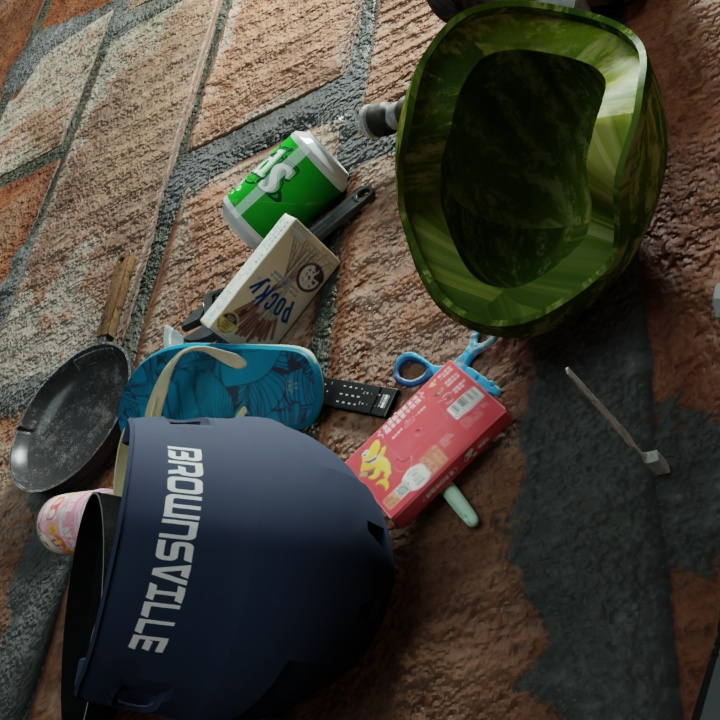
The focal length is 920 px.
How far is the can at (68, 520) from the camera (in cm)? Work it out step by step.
Edges: (102, 487), (57, 553)
Real size ≈ 8.5 cm
Apparent size = √((102 - 57)² + (553 - 487)²) = 80 px
Distance = focal length × real size / apparent size = 920 × 8.5 / 80 = 97.8 cm
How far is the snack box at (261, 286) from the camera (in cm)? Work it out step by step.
Edges: (315, 235), (229, 343)
Real size ≈ 14.9 cm
Apparent size = √((315 - 229)² + (343 - 235)²) = 138 px
Distance = focal length × real size / apparent size = 920 × 14.9 / 138 = 99.3 cm
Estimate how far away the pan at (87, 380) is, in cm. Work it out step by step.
Edges: (134, 267), (10, 468)
Real size ≈ 29.8 cm
Apparent size = √((134 - 10)² + (468 - 267)²) = 236 px
Distance = focal length × real size / apparent size = 920 × 29.8 / 236 = 116.2 cm
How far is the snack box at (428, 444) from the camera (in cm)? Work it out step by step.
Edges: (482, 387), (373, 496)
Real size ≈ 13.3 cm
Apparent size = √((482 - 373)² + (496 - 387)²) = 154 px
Distance = focal length × real size / apparent size = 920 × 13.3 / 154 = 79.5 cm
